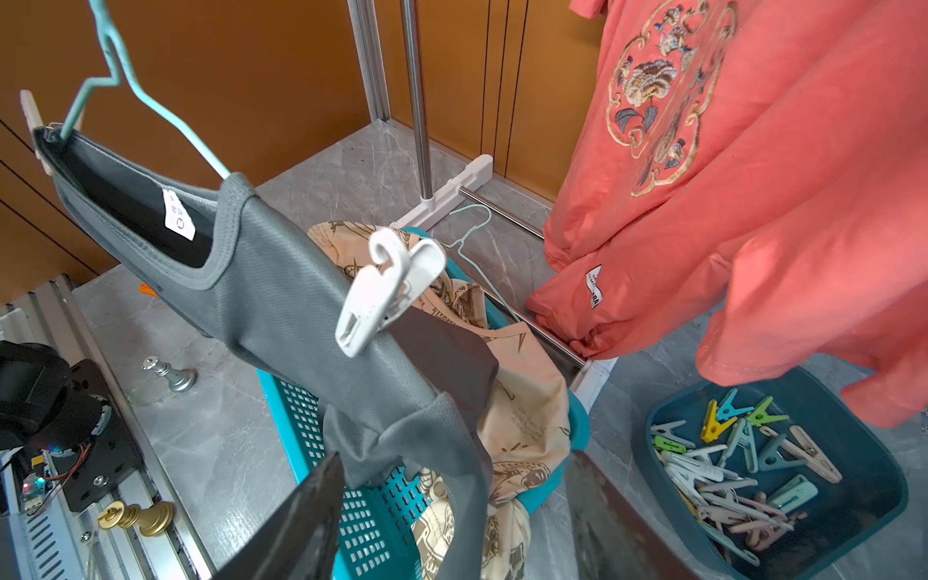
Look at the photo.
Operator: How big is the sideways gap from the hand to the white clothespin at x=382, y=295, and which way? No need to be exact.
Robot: Best guess: 3 centimetres to the left.
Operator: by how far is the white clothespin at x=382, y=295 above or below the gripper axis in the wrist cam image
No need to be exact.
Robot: Just 3 centimetres up.
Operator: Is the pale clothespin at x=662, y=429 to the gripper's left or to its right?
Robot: The pale clothespin at x=662, y=429? right.
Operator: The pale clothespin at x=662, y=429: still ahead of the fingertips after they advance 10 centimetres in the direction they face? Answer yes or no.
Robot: yes
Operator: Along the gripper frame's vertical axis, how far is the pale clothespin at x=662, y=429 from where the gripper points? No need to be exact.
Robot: It's 25 centimetres down.
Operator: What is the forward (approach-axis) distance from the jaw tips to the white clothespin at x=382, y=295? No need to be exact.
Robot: The white clothespin at x=382, y=295 is 5 centimetres ahead.
